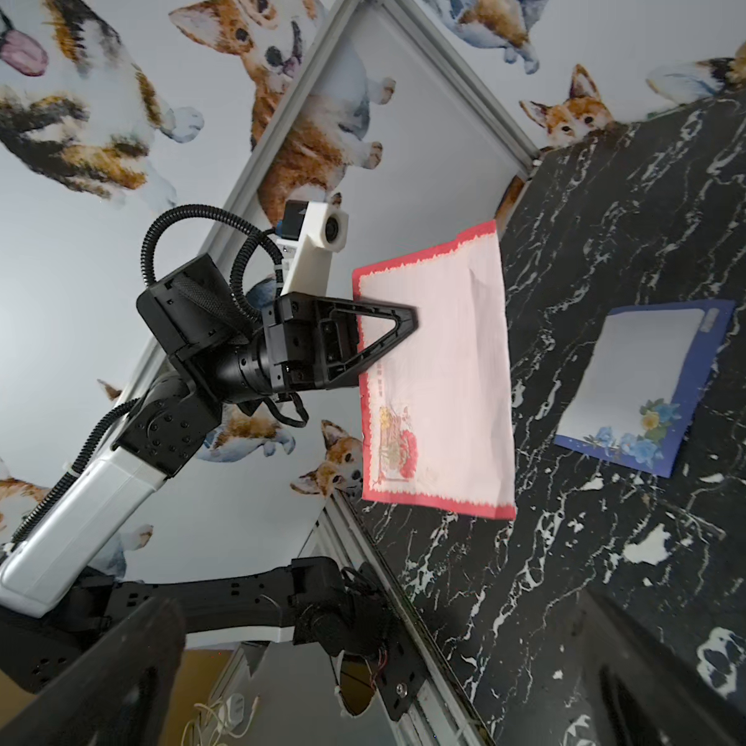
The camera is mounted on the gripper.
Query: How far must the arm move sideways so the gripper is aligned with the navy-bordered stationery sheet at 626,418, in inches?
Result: right: 9.7 in
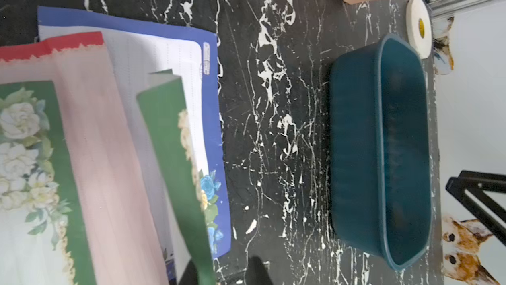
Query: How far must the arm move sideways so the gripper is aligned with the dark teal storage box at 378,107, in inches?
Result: right: 6.2 in
